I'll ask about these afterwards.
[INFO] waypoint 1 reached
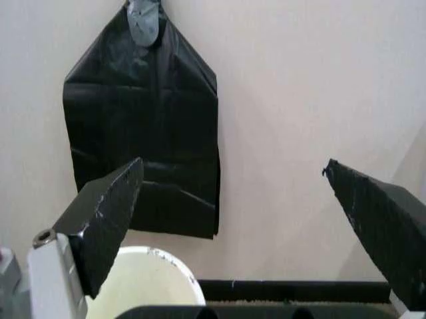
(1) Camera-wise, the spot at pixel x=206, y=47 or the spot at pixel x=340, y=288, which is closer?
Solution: The spot at pixel x=206, y=47.
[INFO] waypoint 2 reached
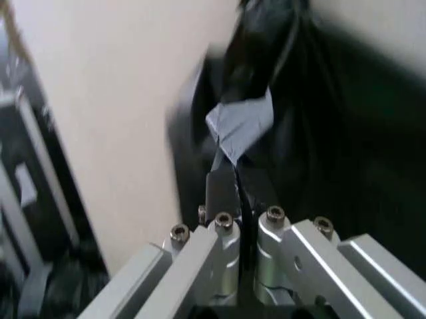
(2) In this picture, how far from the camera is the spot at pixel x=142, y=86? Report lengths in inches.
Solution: 15.0in.
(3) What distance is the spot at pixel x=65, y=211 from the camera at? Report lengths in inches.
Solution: 36.1in.
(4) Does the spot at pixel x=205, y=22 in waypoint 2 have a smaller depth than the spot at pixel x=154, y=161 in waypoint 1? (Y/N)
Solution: Y.
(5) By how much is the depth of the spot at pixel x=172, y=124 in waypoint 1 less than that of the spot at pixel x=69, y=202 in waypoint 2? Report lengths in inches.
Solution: 19.9in.
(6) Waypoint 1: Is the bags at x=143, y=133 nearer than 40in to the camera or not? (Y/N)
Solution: Y.
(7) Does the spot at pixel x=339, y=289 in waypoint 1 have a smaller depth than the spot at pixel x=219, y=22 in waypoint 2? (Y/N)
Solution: N.
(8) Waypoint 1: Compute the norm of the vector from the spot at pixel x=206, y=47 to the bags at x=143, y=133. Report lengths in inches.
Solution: 7.4in.
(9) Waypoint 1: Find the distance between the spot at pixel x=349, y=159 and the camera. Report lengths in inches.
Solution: 19.6in.
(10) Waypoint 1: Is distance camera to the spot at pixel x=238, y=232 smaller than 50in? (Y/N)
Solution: Y.
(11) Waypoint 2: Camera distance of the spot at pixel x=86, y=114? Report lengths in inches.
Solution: 20.1in.
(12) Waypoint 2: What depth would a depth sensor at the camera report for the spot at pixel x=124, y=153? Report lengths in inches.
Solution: 18.4in.
